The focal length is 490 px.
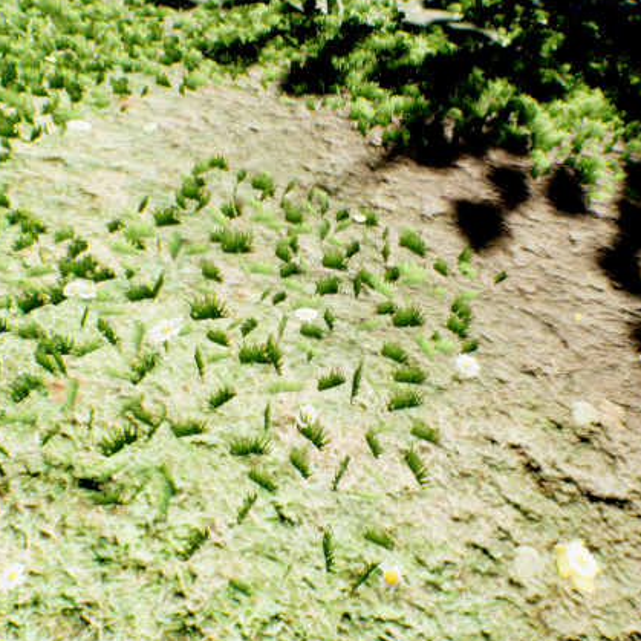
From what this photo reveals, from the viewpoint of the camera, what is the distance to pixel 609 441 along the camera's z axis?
1.46 m

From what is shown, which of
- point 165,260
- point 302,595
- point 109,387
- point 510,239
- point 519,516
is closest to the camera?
point 302,595

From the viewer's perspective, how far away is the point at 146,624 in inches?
41.0

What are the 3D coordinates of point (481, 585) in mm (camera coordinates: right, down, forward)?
(385, 631, 1159)

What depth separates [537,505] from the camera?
1.30 m

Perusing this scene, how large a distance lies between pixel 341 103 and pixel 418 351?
201 centimetres

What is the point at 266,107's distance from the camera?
9.62 ft

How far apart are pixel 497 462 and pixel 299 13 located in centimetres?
400

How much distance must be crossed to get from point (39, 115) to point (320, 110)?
1.52 metres

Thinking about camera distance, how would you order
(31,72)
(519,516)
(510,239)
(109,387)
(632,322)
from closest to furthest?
(519,516) → (109,387) → (632,322) → (510,239) → (31,72)

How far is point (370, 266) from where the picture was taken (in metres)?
1.98

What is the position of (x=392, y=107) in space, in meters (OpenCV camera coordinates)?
(0.45, -1.32, 3.02)

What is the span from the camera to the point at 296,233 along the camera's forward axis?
198 cm

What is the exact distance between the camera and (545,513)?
1.29m

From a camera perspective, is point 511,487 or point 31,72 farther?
point 31,72

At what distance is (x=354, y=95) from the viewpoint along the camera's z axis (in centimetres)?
305

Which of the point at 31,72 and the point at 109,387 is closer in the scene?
the point at 109,387

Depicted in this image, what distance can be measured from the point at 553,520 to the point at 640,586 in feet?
0.77

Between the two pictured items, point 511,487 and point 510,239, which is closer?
point 511,487

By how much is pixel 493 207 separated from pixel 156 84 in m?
2.07

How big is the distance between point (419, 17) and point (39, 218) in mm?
4002

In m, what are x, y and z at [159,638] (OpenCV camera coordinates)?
(-0.33, 0.66, 1.03)

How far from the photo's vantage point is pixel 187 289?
1.73 meters
